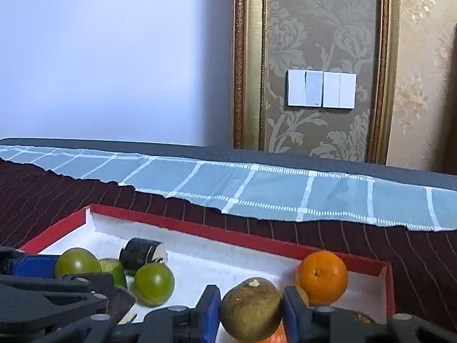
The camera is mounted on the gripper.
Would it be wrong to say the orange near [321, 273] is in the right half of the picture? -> no
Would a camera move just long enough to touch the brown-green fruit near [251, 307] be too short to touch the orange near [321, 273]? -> yes
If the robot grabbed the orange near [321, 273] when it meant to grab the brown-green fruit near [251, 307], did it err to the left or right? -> right
